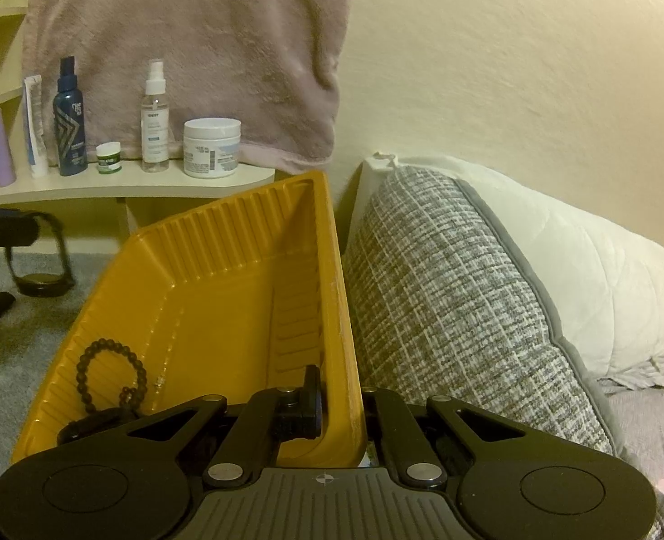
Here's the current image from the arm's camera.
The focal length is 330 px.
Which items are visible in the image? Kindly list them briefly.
Yellow tray, beaded bracelet, pillows, bottles, jars, tube, shelf, pink cloth, gripper
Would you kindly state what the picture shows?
The picture shows a gripper in front of a tilted yellow tray, with pillows on the right and a shelf of toiletry-like containers on the left.
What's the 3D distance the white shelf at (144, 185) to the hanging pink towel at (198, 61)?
153mm.
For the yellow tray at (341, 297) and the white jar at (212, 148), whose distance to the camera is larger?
The white jar.
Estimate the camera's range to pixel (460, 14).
334mm.
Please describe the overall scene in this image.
A yellow ribbed tray stands tilted behind the black gripper, with a dark beaded bracelet near its lower left side. To the right, a grey woven pillow and a white quilted item rest against a pale wall. Behind the tray, a white shelf holds several bottles and jars in front of a pinkish cloth.
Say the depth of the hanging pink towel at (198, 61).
305mm.
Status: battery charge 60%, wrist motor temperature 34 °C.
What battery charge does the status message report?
60%
